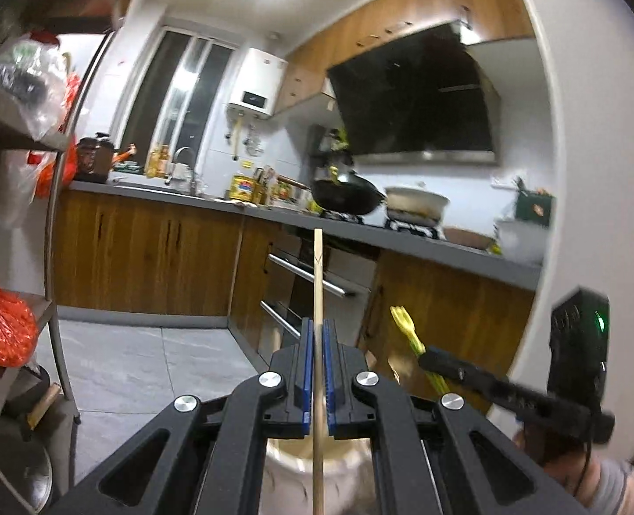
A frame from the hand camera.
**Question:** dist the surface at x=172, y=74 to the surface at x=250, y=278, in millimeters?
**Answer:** approx. 1799 mm

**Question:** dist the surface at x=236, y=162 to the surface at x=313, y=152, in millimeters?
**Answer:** approx. 600 mm

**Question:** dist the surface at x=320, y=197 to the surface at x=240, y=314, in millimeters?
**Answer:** approx. 794 mm

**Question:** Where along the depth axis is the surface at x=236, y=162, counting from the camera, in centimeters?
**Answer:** approx. 195.9 cm

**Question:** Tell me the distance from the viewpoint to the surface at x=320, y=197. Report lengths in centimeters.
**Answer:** approx. 122.1 cm

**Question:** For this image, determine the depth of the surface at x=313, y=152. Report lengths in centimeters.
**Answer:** approx. 190.0 cm

